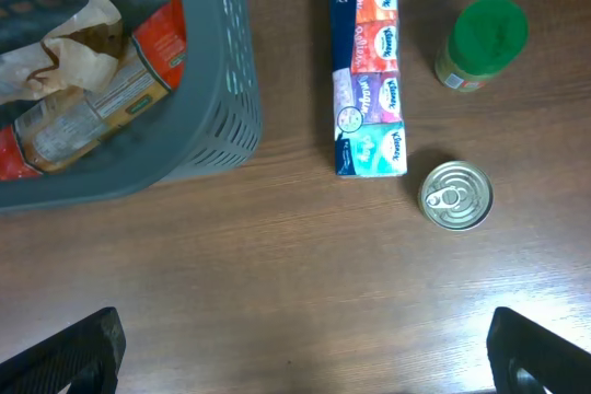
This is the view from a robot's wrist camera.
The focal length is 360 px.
Q1. Spin the picture half a turn in its own plane. Which side of the tissue pack seen at x=368, y=88 is the green lid seen at x=485, y=45 on then, right or left?
A1. left

Q2. If I put my fingers on the left side of the tissue pack seen at x=368, y=88, from the camera's view, are they between the tissue pack seen at x=368, y=88 and the green lid seen at x=485, y=45?
A2. no

